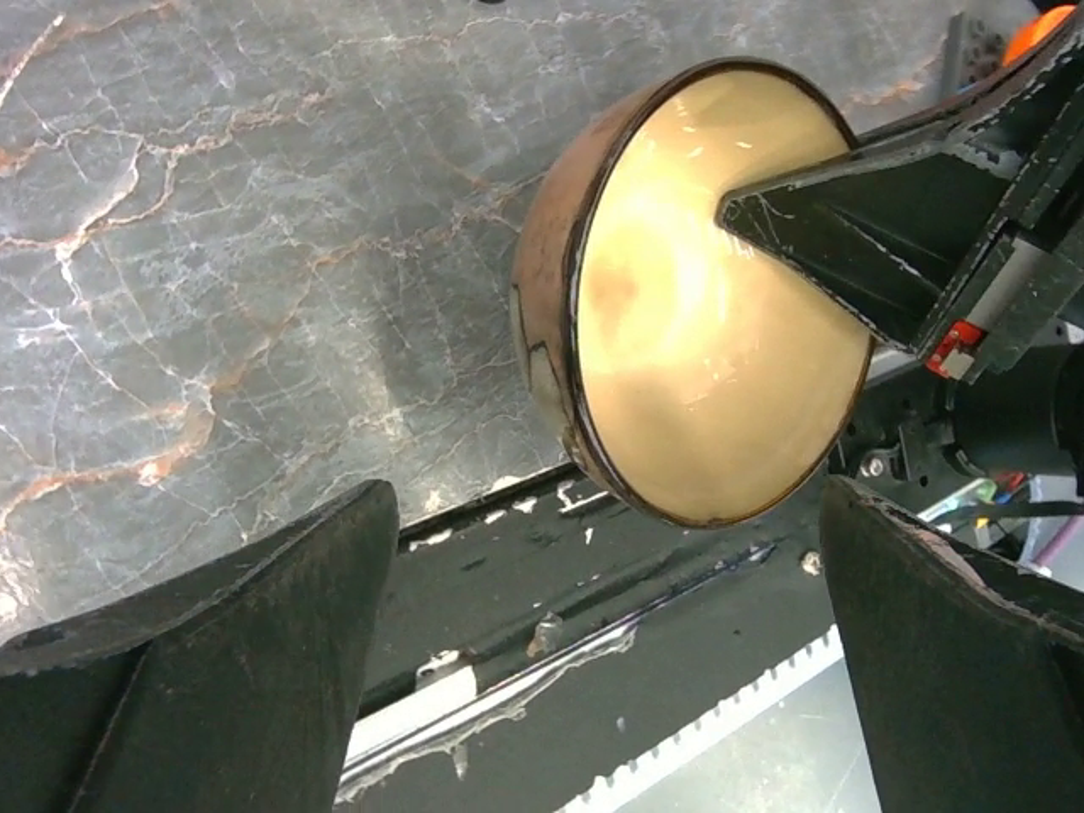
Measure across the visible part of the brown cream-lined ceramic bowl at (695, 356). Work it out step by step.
Real size ≈ 12.1 cm
Opposite edges: (668, 80), (710, 525)
Size in the image = √((710 − 668)² + (525 − 80)²) = 447 px
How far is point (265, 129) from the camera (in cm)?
22.5
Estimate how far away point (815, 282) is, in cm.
23.7
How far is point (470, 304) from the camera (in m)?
0.257
